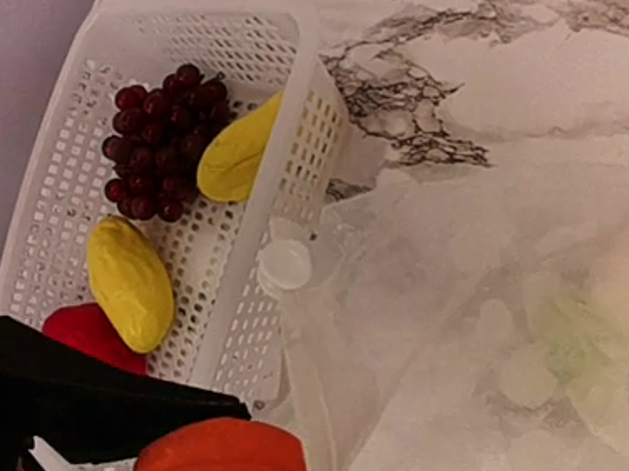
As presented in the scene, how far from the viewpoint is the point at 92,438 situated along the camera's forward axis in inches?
6.56

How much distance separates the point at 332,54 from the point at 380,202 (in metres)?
0.126

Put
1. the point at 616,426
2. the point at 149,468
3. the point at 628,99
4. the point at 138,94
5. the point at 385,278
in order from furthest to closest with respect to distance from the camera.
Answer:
the point at 138,94 → the point at 385,278 → the point at 628,99 → the point at 616,426 → the point at 149,468

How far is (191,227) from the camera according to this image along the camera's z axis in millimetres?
461

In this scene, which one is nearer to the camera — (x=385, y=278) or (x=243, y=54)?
(x=385, y=278)

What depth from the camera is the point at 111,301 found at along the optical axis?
0.426 meters

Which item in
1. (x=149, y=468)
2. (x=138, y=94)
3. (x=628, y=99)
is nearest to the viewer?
(x=149, y=468)

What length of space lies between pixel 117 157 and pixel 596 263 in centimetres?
34.5

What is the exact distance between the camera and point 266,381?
0.391 m

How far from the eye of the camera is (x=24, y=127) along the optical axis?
705 mm

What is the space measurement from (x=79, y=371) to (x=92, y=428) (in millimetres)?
26

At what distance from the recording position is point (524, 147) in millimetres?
321

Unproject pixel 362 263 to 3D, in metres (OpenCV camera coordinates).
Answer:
(0.031, 0.018, 0.373)

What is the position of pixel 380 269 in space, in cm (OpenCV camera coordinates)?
(4.2, 2.2, 36.5)

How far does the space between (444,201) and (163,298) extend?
0.219m

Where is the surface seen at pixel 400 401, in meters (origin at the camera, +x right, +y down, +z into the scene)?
(0.053, 0.101, 0.339)

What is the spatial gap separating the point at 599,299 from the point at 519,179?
84 mm

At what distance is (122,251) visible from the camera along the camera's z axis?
43.4 centimetres

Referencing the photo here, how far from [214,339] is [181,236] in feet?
0.636

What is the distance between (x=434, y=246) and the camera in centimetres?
34.6

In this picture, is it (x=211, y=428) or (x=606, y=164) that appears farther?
(x=606, y=164)

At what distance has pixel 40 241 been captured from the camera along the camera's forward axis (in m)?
0.459

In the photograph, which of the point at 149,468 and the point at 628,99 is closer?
the point at 149,468
